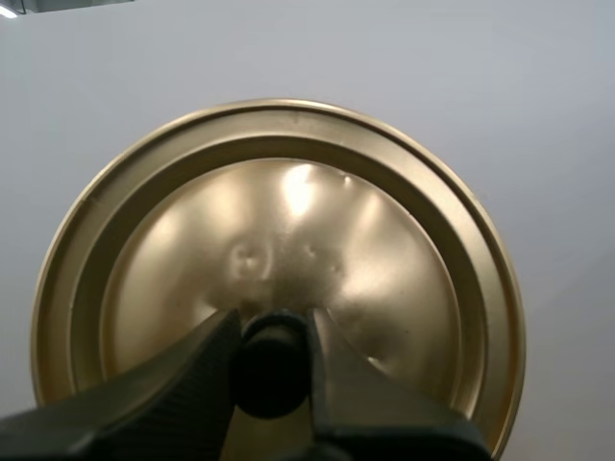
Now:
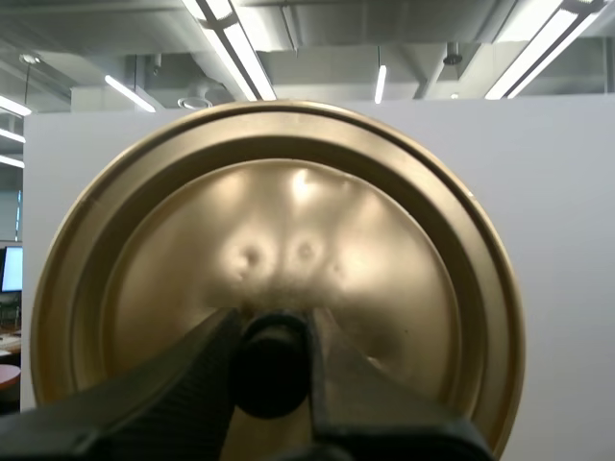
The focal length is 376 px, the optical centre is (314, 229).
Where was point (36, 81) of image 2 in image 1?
out of view
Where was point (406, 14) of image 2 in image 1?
out of view
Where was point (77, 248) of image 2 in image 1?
moved
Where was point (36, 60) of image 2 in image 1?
out of view
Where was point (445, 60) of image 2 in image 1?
out of view
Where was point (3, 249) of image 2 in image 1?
out of view
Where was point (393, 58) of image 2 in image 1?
out of view
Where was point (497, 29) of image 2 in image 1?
out of view
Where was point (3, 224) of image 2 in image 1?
out of view
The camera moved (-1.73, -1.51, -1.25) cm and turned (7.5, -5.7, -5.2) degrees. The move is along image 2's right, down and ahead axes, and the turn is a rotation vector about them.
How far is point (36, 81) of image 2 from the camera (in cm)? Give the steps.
Same point in image 1: out of view, so can't triangulate
Depth by eye ~ 376.8 cm
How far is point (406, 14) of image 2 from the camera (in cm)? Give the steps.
Same point in image 1: out of view, so can't triangulate
Depth by eye ~ 242.1 cm
